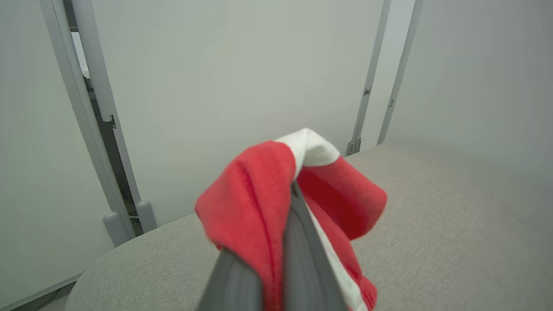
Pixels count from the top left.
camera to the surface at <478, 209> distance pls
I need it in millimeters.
Somewhere near 443 mm.

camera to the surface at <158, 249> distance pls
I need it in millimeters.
Somewhere near 360 mm.

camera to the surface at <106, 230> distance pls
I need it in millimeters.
Somewhere near 562 mm.

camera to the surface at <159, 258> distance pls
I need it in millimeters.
Somewhere near 343 mm.

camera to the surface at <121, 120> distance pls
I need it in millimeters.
Somewhere near 487 mm.

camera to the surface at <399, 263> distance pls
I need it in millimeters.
Somewhere near 322 mm.

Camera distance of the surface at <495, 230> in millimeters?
It's 391 mm away.

